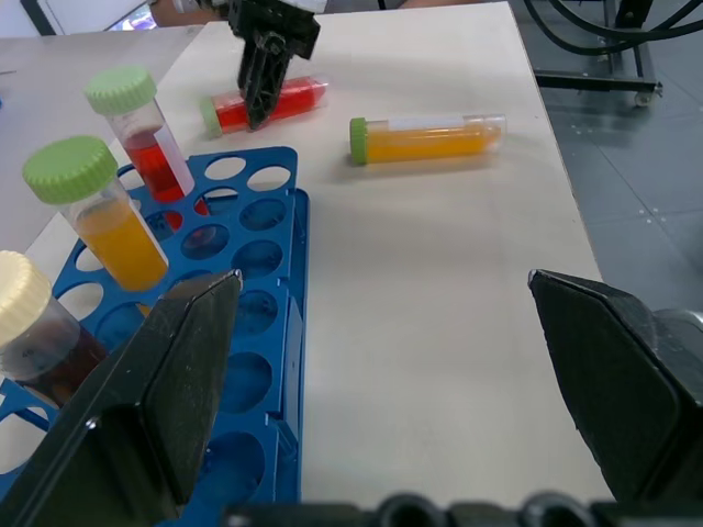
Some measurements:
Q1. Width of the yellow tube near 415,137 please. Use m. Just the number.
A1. 0.030

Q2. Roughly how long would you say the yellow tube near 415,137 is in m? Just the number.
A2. 0.114

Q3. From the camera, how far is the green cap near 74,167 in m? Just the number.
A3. 0.174

